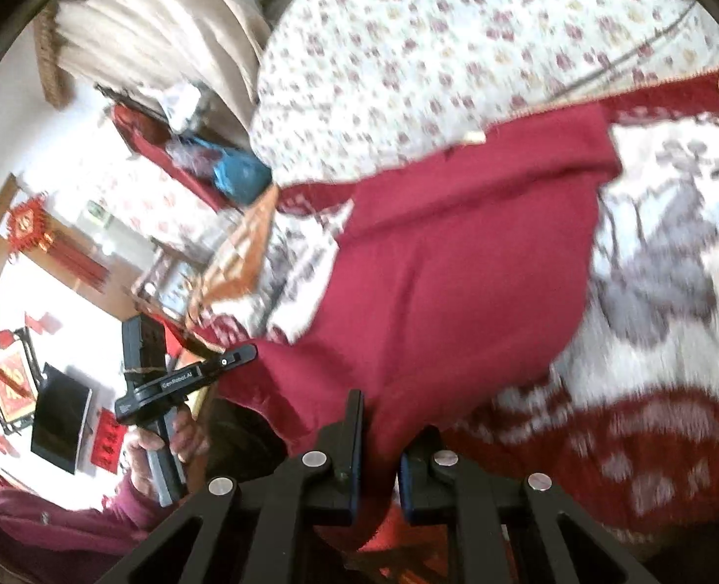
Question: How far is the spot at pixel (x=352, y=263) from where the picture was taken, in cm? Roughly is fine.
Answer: 40 cm

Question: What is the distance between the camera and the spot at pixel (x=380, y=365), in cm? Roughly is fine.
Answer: 26 cm

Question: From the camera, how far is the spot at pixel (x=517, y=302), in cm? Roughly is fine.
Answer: 18 cm

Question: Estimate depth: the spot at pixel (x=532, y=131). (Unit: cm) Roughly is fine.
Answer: 26 cm

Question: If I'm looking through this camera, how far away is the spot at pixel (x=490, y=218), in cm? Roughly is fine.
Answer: 26 cm

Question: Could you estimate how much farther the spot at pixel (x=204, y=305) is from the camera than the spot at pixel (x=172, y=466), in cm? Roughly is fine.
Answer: 50 cm

